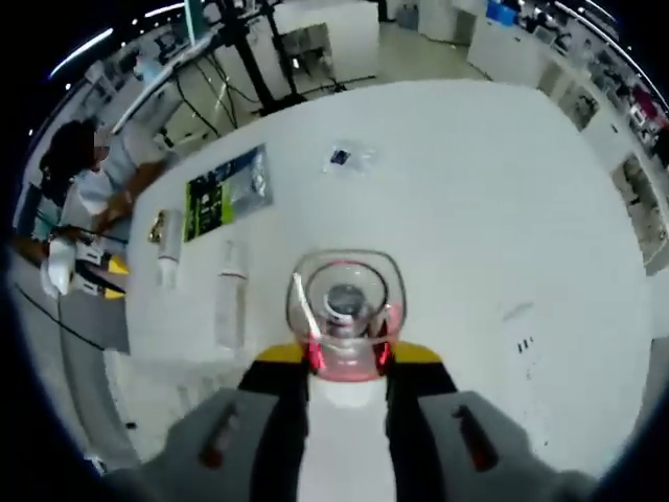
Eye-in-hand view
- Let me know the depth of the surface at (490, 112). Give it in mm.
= 303
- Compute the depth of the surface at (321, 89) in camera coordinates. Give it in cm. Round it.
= 159
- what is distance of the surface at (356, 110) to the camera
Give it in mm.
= 317
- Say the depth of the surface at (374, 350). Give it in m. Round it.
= 0.09
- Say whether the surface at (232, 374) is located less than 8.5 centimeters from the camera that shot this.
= No
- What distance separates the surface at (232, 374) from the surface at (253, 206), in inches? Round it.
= 8
